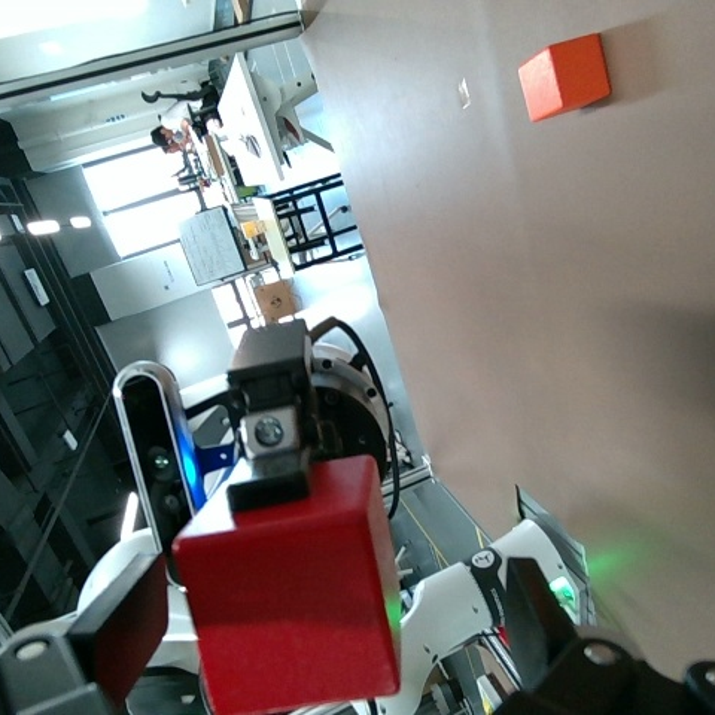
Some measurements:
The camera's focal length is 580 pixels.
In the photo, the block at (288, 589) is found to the left of the gripper.
